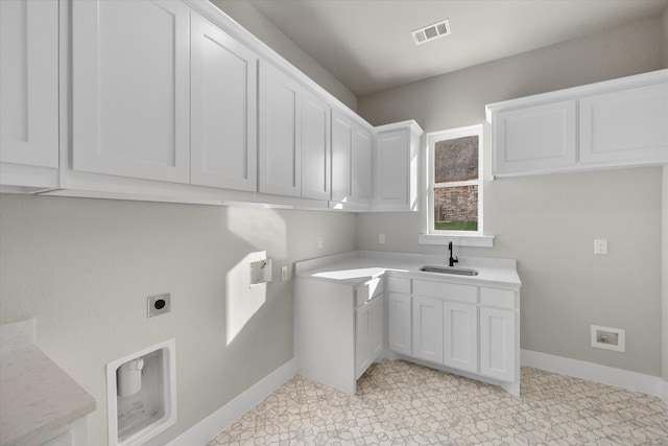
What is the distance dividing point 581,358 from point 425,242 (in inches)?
63.5

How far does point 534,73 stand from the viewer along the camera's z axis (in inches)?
102

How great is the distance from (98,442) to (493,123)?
329 cm

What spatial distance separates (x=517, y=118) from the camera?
7.64 feet

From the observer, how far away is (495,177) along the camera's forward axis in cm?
252

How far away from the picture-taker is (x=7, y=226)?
40.7 inches

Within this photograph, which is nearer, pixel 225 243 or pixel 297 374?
pixel 225 243

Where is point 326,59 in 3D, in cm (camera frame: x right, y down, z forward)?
(-8, -161, 275)

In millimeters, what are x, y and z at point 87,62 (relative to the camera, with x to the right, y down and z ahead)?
(-798, -520, 902)

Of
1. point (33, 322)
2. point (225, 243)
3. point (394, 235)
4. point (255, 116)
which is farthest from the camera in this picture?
point (394, 235)

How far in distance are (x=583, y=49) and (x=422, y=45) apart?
137 centimetres

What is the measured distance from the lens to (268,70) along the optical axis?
1628 millimetres

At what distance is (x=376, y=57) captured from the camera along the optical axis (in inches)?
107

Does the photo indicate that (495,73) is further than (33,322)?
Yes

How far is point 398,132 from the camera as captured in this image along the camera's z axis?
113 inches

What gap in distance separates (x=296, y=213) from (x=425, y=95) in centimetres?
198

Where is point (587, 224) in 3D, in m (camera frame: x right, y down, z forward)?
(2.15, 0.01, 2.37)

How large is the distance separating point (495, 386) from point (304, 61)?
129 inches

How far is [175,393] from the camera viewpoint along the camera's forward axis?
61.9 inches

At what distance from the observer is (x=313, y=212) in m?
2.70

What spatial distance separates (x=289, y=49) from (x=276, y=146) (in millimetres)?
1301

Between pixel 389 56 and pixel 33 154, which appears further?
pixel 389 56

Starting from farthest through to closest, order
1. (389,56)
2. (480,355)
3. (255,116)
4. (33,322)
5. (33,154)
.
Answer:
(389,56) > (480,355) > (255,116) > (33,322) > (33,154)
